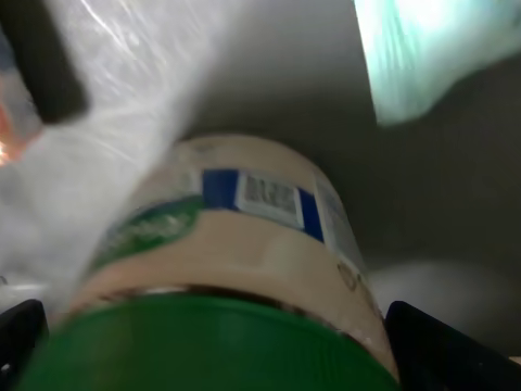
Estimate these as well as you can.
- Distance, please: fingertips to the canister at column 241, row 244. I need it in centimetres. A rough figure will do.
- Approx. 4 centimetres
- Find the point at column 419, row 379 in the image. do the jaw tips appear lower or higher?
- Higher
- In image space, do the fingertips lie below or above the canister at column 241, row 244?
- Below
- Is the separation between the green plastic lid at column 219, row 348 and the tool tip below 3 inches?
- Yes
